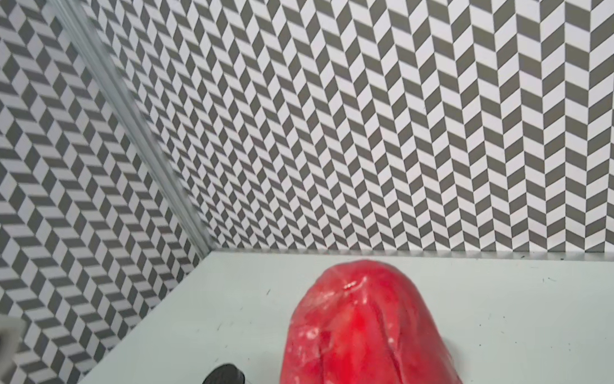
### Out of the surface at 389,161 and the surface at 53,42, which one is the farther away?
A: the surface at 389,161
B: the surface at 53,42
B

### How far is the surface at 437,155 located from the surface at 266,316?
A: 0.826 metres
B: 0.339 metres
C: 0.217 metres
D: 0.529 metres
B

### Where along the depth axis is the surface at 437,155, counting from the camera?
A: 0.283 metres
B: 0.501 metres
B

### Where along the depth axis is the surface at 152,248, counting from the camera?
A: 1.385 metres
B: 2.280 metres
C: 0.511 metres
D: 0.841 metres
D

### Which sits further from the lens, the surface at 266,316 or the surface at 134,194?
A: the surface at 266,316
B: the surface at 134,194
B

